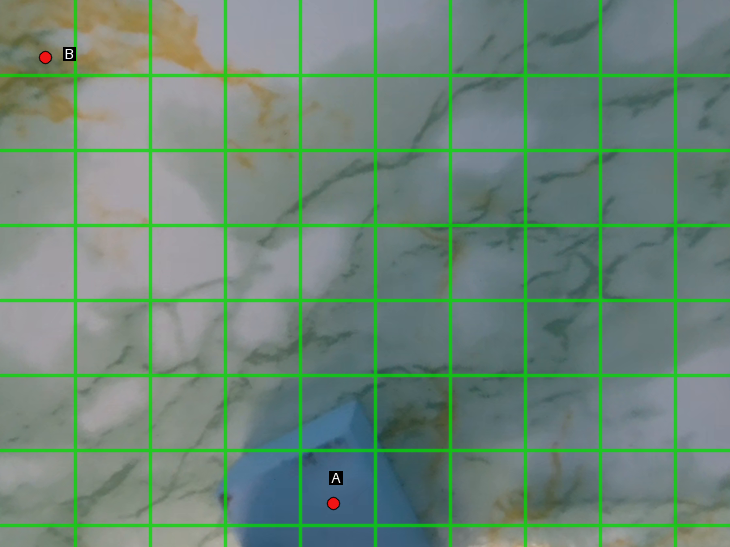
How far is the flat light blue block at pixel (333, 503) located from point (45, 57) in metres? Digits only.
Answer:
0.096
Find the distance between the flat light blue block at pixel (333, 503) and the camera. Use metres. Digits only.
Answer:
0.093
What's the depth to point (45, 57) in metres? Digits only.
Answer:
0.106
